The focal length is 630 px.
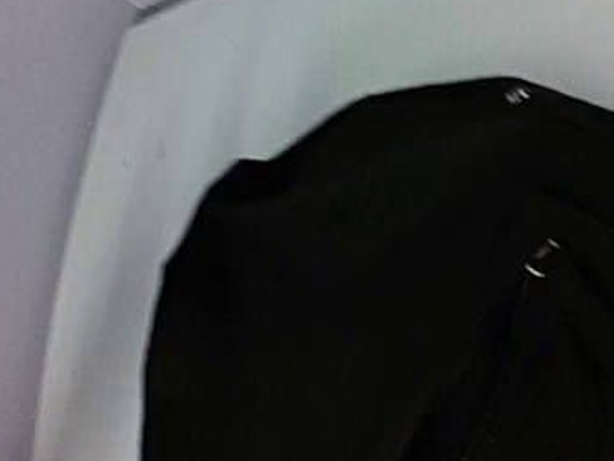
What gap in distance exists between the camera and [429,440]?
0.755 ft

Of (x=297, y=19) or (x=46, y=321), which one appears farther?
(x=46, y=321)

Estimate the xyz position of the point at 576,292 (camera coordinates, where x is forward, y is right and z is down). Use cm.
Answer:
(20.7, 9.4, 2.3)

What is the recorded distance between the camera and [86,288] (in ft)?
2.098

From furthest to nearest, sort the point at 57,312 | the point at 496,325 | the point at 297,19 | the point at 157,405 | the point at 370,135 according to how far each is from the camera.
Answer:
the point at 57,312, the point at 297,19, the point at 157,405, the point at 370,135, the point at 496,325

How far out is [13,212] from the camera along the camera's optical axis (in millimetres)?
666

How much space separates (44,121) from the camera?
2.304 ft

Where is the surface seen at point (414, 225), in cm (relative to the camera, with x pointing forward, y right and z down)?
(26.7, 4.6, -0.2)

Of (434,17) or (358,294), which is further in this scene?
(434,17)

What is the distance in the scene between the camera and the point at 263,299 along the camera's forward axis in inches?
12.99

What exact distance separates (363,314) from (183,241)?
0.143 m

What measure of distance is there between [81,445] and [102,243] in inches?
8.20

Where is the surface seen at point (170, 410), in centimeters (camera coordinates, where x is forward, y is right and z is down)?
(35.9, -8.3, 10.7)

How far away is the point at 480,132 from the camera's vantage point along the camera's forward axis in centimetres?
24.7

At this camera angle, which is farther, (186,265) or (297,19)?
(297,19)

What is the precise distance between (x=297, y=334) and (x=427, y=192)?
100 mm

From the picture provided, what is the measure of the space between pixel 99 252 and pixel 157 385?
12.06 inches

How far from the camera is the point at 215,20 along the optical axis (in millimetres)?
634

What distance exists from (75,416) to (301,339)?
390mm

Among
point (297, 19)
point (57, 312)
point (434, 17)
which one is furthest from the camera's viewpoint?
point (57, 312)

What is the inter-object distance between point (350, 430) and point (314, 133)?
150mm

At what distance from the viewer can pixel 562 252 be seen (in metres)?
0.214

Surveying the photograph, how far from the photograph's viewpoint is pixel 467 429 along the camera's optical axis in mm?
223
